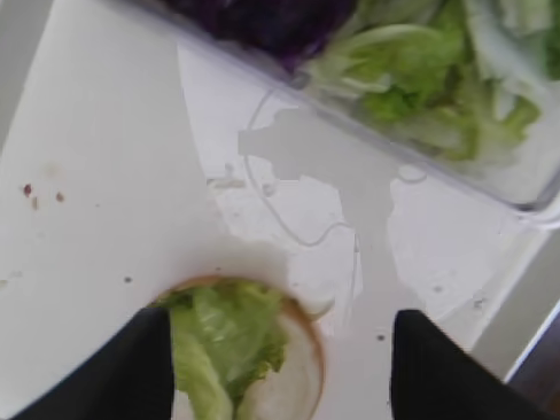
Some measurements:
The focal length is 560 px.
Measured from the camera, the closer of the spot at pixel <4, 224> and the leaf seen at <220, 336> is the leaf seen at <220, 336>.
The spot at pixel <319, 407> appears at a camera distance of 275 millimetres.
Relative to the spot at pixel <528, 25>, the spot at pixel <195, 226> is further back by 70 millimetres.
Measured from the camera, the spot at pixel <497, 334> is 250 millimetres away.
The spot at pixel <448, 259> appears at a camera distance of 249 millimetres.
